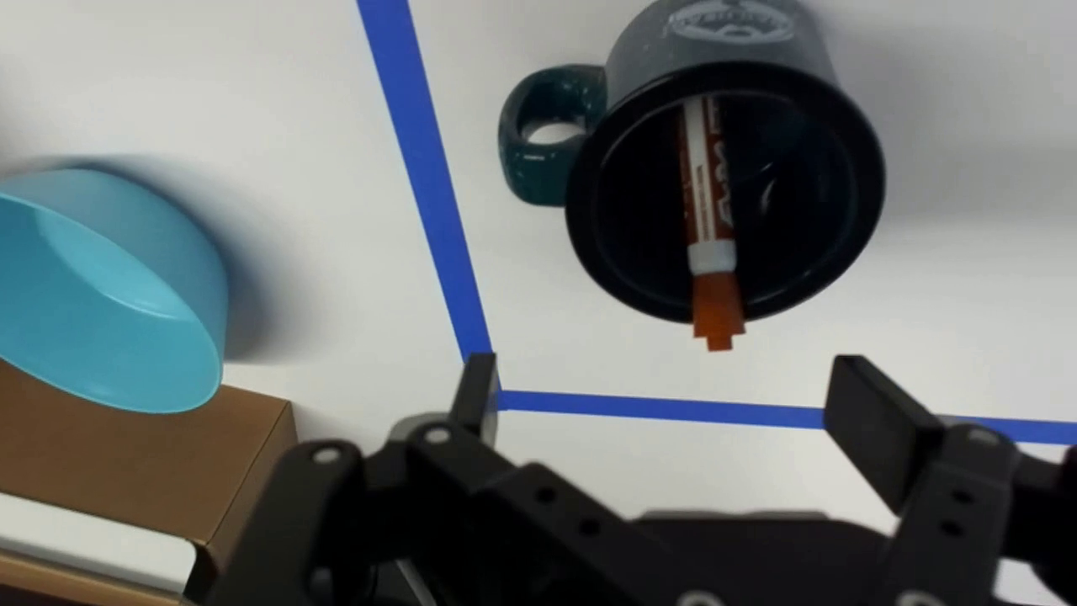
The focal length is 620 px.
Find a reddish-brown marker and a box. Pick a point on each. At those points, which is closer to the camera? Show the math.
Reddish-brown marker: pixel (709, 194), depth: about 22.4 cm
Box: pixel (161, 455), depth: about 44.9 cm
Depths: 22.4 < 44.9
Closer to the camera: reddish-brown marker
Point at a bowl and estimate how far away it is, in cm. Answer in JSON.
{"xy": [127, 278], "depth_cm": 42.2}
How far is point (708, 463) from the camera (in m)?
0.472
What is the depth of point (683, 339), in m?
0.381
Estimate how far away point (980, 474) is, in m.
0.099
